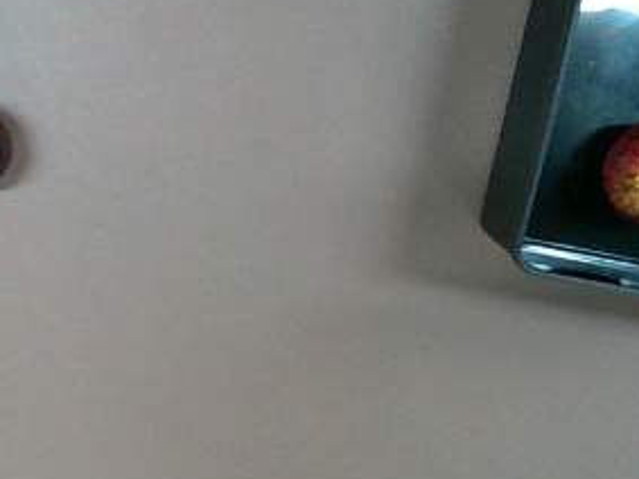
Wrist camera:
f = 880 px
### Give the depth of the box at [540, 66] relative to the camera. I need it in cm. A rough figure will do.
56 cm

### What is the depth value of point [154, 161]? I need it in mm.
592 mm

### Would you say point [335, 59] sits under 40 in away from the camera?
Yep

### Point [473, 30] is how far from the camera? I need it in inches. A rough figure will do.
24 in

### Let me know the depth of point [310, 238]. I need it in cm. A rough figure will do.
61 cm

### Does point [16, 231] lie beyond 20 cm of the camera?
Yep

